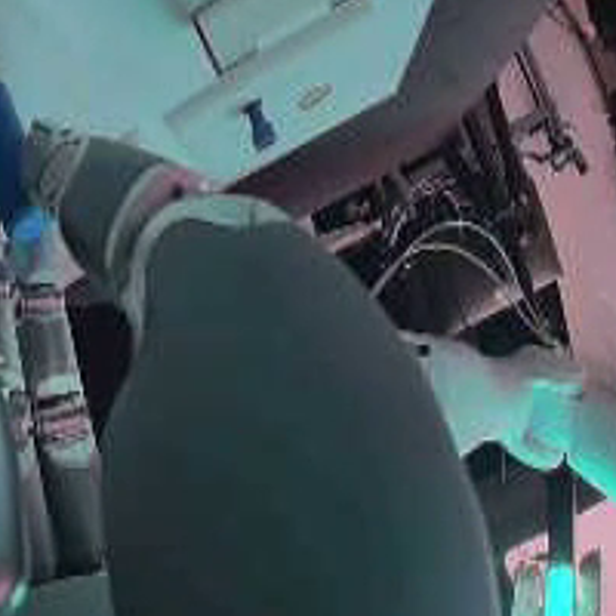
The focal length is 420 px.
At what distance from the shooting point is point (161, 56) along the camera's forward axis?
0.498ft

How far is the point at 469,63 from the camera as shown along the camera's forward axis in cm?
39.3

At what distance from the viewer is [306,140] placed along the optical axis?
0.345 m

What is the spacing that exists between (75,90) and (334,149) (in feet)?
1.058

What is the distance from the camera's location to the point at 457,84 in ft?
1.448

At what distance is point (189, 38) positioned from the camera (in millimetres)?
152

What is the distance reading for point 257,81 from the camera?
19.9 cm

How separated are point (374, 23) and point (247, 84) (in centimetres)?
8.1

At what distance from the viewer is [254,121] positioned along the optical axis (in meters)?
0.217

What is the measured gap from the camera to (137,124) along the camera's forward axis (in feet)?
0.602

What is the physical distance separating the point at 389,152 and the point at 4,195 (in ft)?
1.814

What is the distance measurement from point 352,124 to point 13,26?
322mm

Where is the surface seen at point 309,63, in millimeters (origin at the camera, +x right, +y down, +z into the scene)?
(7, -104, 215)

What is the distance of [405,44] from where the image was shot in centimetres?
27.3

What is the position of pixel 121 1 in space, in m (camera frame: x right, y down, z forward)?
(-0.054, -0.083, 0.113)

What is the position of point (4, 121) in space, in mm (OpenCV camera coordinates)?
(-83, -46, 92)

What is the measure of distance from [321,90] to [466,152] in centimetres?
54.6
